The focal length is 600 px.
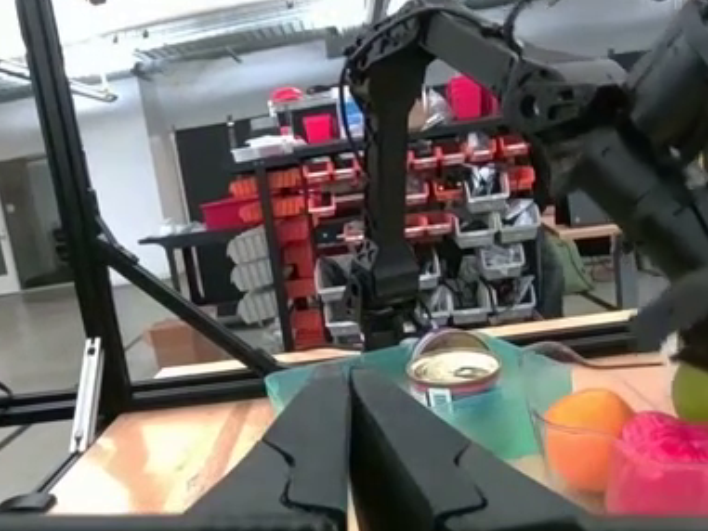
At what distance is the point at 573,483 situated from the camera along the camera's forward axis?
411 mm

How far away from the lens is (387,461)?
0.248 feet

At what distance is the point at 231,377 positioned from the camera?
796 mm

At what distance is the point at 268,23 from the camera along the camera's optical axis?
464.5 centimetres

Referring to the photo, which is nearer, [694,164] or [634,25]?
[694,164]

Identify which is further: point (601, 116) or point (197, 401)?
point (197, 401)

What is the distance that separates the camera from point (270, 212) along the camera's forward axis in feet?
8.72

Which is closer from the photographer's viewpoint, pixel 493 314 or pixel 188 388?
pixel 188 388

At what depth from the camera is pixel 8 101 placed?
14.981 ft

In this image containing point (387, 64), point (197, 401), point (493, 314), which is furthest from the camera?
point (493, 314)

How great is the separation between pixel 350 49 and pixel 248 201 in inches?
88.49

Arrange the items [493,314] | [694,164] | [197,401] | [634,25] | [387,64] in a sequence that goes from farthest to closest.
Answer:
[634,25] → [493,314] → [197,401] → [387,64] → [694,164]

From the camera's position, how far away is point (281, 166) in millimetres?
2592

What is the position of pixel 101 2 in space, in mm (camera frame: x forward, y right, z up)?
(4315, -1863, 1937)

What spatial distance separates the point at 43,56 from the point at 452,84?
1.78 meters

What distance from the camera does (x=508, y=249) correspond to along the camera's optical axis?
7.538ft

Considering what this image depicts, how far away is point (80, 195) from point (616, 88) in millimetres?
595

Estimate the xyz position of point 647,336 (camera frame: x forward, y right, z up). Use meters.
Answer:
(0.350, 0.159, -0.040)

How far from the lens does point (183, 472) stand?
57.8cm

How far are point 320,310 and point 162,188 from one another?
2.65 m

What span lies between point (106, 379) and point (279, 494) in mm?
768

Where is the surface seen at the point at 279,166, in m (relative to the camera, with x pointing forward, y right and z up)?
(2.596, -0.326, 0.425)

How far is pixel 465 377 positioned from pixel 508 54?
0.876 feet
